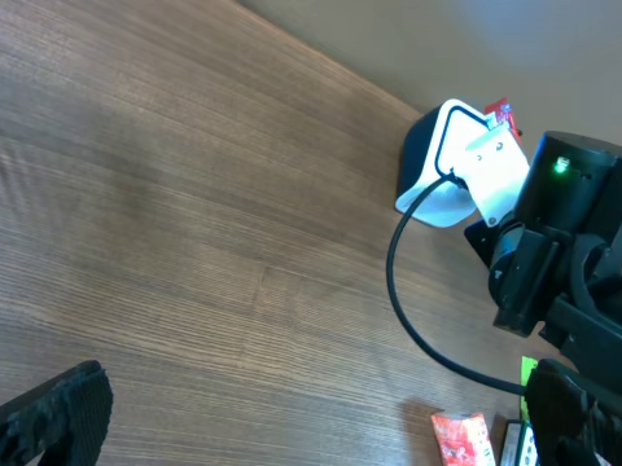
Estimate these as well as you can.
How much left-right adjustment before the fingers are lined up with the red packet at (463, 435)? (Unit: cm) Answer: 13.6 cm right
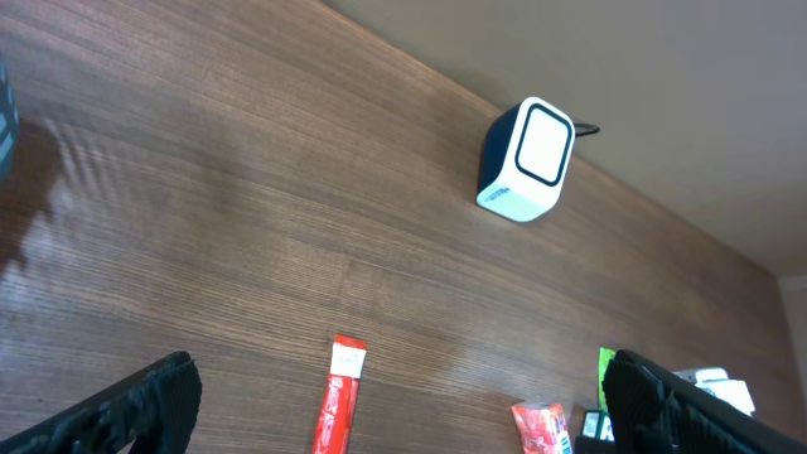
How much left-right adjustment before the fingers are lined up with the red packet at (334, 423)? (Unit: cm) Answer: 5.8 cm left
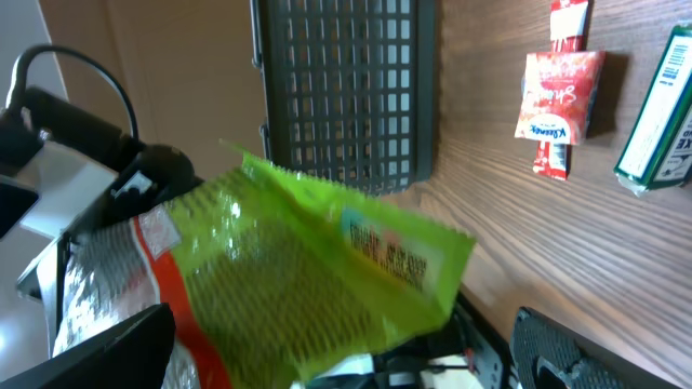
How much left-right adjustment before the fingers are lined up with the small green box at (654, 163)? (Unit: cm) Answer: 19.5 cm right
